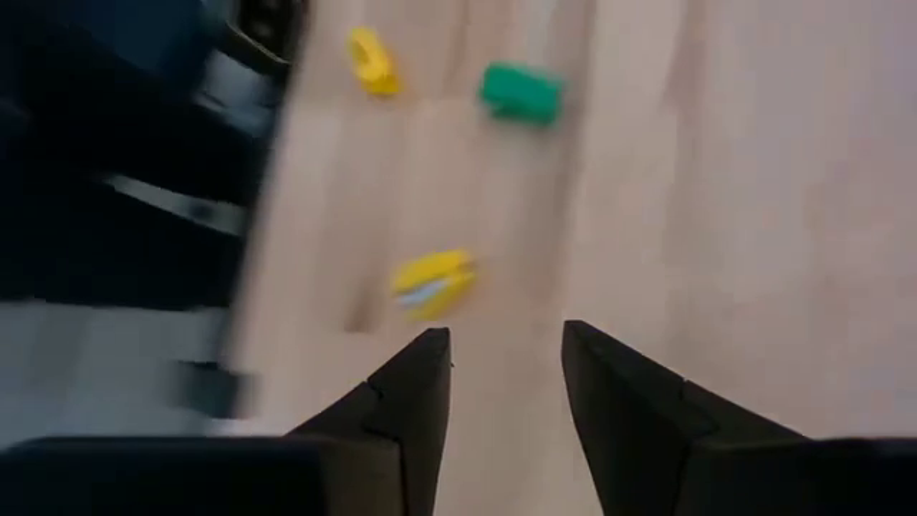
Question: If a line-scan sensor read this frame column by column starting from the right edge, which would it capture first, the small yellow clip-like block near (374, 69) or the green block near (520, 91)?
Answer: the green block

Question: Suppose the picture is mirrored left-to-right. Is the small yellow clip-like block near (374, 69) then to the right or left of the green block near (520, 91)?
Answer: right

